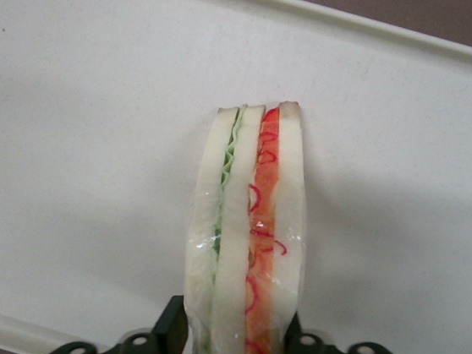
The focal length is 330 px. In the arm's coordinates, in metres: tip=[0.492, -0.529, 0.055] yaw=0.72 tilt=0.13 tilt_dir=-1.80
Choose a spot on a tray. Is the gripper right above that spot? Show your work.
Tray: pixel (105, 90)
Where the gripper would land: (234, 312)
Error right in the image ≈ -0.082 m
Error up in the image ≈ 0.112 m
Image right, in the arm's axes = (cos(yaw), sin(yaw)) = (cos(0.72), sin(0.72)) = (0.752, 0.659)
Image up, in the arm's axes = (-sin(yaw), cos(yaw)) = (-0.659, 0.752)
Move = error right × image right + error up × image up = -0.082 × (0.752, 0.659) + 0.112 × (-0.659, 0.752) = (-0.135, 0.030) m
New position = tip + move = (0.492, -0.529) + (-0.135, 0.030) = (0.357, -0.499) m
Length of the move = √((-0.135)² + 0.030²) = 0.138 m
Lined up (within 0.02 m)? 0.138 ≥ 0.02, so no
